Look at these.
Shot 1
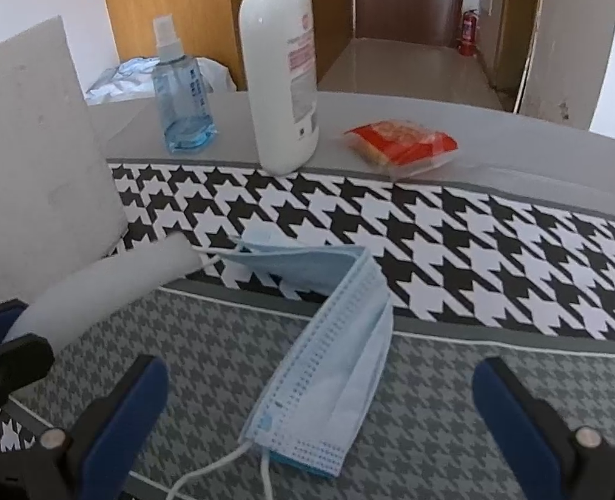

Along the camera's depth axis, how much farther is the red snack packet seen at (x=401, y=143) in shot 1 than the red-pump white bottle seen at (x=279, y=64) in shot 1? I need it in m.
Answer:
0.042
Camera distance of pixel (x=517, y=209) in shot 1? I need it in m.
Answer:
0.240
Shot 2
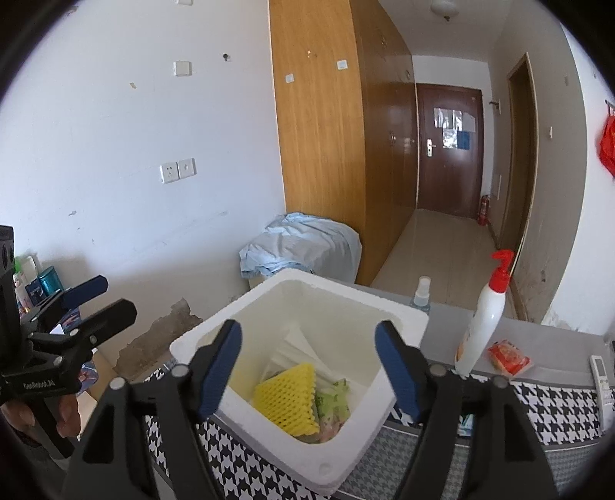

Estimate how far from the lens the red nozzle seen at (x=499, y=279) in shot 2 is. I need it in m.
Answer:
0.222
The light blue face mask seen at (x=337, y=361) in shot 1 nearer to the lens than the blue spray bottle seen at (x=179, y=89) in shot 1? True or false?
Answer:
True
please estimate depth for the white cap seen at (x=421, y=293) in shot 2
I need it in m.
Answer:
0.309
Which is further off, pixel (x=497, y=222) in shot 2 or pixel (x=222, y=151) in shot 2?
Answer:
pixel (x=497, y=222) in shot 2
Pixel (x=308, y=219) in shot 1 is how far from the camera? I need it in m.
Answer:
0.244
